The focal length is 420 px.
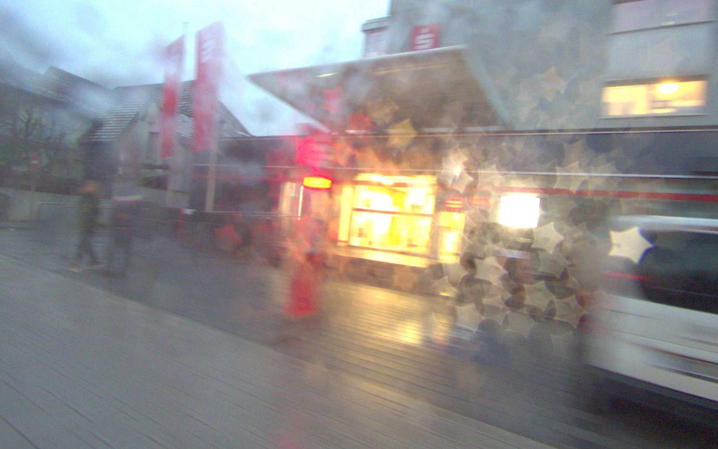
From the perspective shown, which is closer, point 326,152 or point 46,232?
point 326,152

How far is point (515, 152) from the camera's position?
36.6 ft

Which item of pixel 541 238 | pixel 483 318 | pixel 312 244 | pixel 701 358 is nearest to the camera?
pixel 701 358

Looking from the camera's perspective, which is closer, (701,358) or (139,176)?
(701,358)

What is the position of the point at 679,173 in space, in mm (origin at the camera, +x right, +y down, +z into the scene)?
(7215, -1096, 9406)

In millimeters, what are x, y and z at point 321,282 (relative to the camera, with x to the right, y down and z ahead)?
(-559, 833, 6184)

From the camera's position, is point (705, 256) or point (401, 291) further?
point (401, 291)

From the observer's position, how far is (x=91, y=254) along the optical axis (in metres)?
7.59

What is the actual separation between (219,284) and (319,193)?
114 inches

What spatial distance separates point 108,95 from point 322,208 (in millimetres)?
36261

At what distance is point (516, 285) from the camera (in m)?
9.17

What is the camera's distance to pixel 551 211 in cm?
1086

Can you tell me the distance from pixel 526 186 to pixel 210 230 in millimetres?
9198

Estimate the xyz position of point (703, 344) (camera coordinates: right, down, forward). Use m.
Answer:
(2.56, 0.86, 3.09)

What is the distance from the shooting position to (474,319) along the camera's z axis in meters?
6.89

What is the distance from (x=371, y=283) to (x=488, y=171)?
4.69m

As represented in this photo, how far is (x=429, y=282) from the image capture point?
9606 mm

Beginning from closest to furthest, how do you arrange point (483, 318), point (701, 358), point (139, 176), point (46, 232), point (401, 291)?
point (701, 358)
point (483, 318)
point (401, 291)
point (46, 232)
point (139, 176)

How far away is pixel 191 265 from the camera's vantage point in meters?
9.51

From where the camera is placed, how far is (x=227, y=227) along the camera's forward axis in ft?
40.0

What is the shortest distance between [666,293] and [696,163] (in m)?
7.89

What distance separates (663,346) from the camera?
3239 mm

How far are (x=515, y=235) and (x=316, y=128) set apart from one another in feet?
16.6
